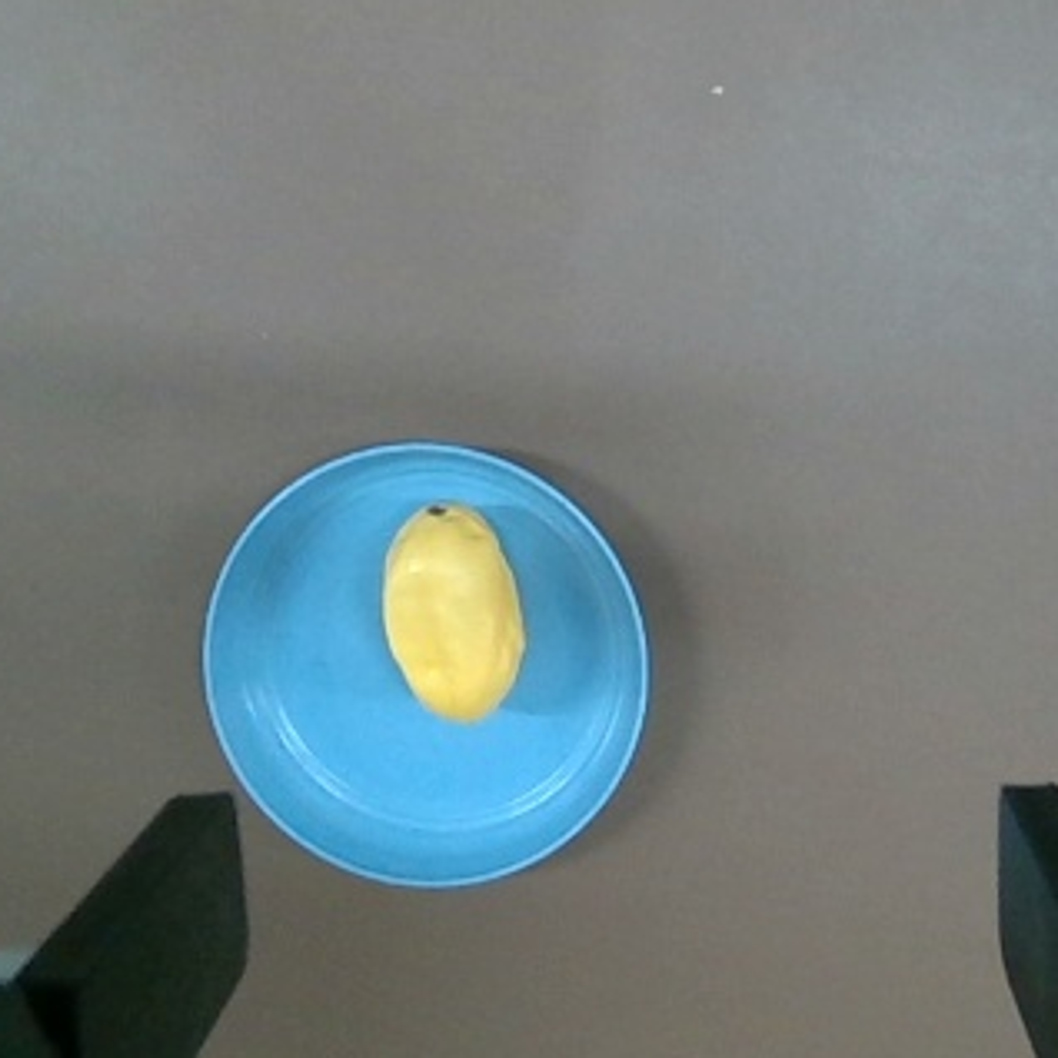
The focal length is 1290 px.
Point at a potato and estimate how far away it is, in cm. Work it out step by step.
Location: (454, 617)
Edges: (454, 504), (454, 720)
Span in the image = 720 - 504 = 216 px
Physical span ≈ 8.8 cm
Depth = focal length * physical span / span in the image = 1290 * 8.8 / 216 = 52.6 cm
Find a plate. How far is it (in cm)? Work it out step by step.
Location: (297, 706)
Edges: (204, 665), (647, 665)
Span in the image = 647 - 204 = 443 px
Physical span ≈ 19.7 cm
Depth = focal length * physical span / span in the image = 1290 * 19.7 / 443 = 57.4 cm
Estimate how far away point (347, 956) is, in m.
0.590
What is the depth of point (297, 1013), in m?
0.593
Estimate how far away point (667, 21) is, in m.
0.564
